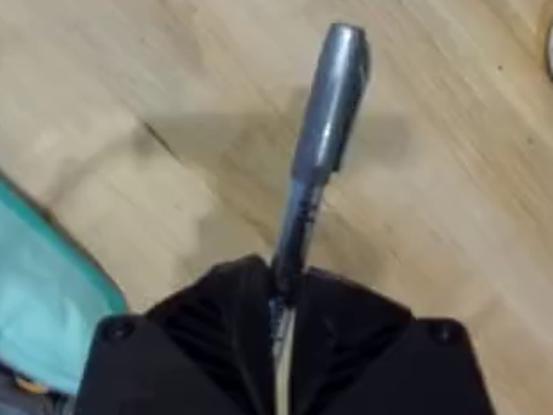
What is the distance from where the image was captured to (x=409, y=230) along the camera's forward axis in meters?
0.436

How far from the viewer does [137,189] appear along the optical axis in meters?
0.401

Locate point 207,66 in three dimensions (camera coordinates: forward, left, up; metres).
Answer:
(0.400, 0.042, 0.085)

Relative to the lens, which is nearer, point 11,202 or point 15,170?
point 11,202

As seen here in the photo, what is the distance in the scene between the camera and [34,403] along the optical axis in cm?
36.2

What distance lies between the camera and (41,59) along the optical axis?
0.383 metres

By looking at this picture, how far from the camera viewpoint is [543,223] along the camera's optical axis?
17.86 inches

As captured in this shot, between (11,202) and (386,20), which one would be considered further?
(386,20)

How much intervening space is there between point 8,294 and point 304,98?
0.209 m

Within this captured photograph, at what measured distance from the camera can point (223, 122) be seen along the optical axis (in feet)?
1.332

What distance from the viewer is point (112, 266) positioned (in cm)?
40.3

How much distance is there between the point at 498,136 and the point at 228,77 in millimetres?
185

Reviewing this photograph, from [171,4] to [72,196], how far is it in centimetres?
13.0

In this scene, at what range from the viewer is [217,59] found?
0.401 metres

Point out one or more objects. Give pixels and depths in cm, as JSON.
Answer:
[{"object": "silver pen", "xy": [319, 136], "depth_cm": 19.1}]

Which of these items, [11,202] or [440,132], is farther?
[440,132]

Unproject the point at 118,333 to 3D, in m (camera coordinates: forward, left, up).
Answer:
(0.153, 0.037, -0.030)

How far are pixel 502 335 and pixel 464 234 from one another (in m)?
0.081
